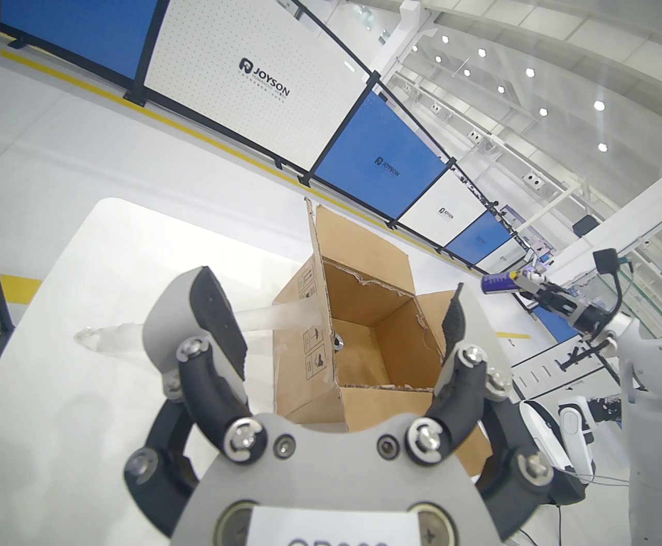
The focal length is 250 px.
The point at (284, 12) is at a depth of 5.1 feet.
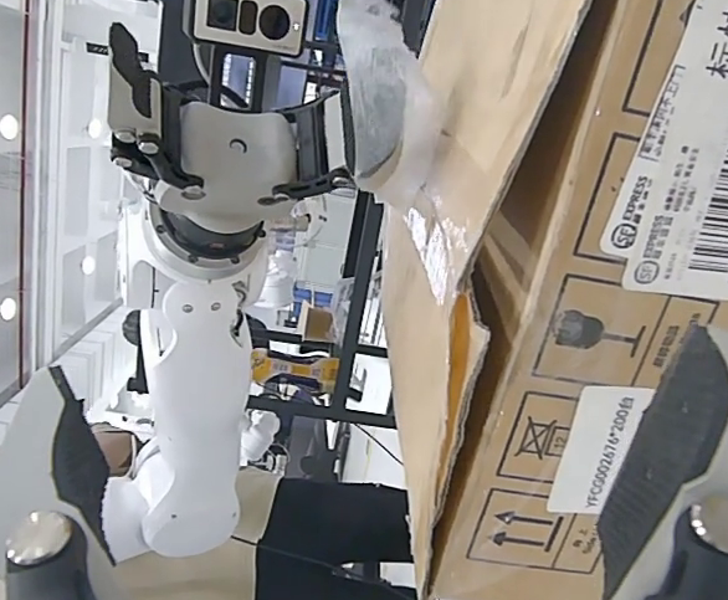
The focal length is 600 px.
The box near (606, 172) is at a depth of 0.5 feet.
